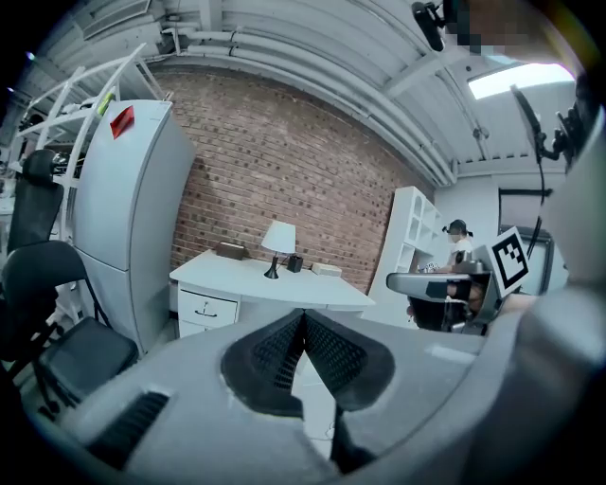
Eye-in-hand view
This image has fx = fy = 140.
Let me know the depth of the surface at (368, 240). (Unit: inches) 62.4 in
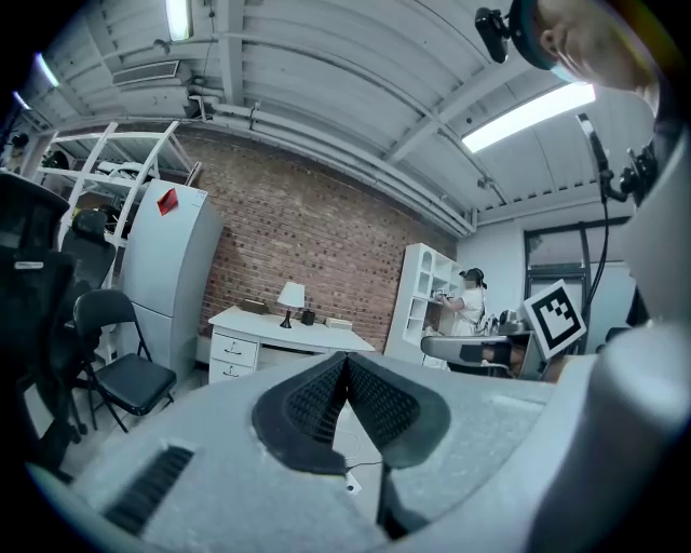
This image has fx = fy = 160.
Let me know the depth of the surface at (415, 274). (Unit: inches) 72.5 in
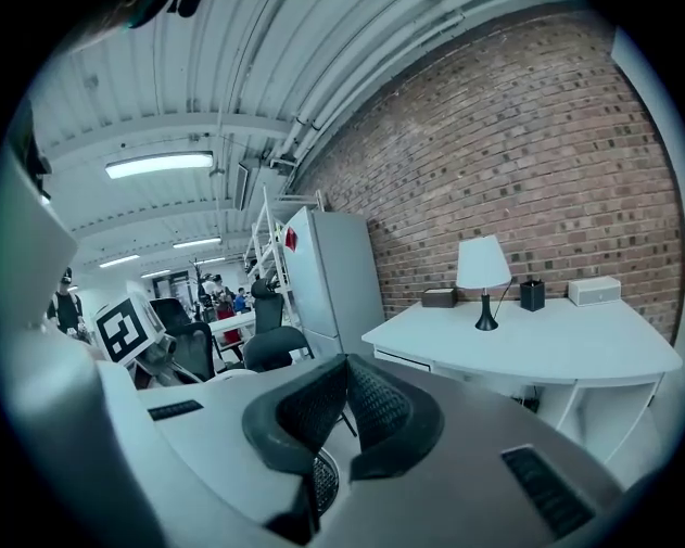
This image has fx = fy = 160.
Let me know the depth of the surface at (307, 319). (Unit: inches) 48.3 in
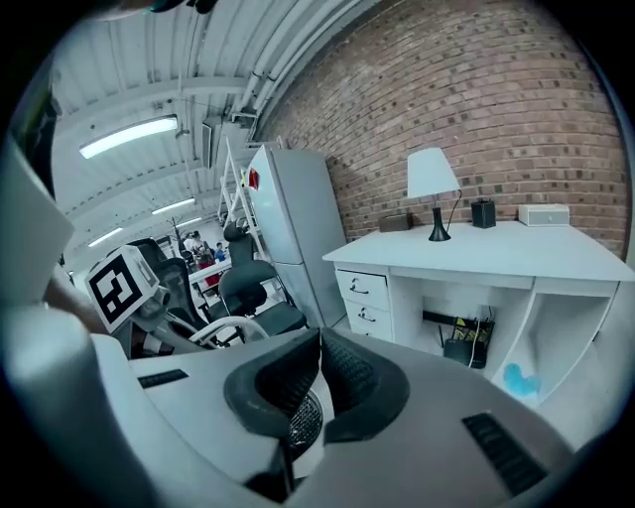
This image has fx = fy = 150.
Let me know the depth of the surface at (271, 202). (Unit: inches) 38.9 in
